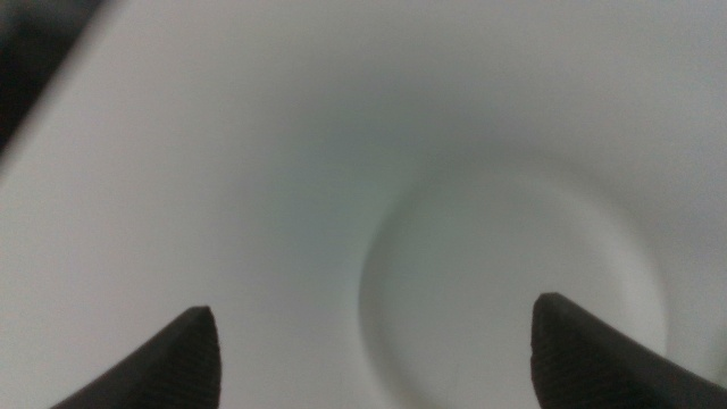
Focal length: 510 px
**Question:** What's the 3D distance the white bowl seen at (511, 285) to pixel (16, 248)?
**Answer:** 11.4 inches

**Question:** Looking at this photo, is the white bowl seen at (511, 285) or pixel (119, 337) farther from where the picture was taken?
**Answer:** the white bowl seen at (511, 285)

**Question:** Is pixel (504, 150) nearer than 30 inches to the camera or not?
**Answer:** yes

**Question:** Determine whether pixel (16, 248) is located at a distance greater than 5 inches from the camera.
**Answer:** yes

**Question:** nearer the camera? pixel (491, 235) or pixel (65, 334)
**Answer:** pixel (65, 334)

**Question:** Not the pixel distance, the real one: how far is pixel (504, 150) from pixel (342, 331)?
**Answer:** 6.3 inches

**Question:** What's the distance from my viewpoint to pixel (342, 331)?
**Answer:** 11.9 inches

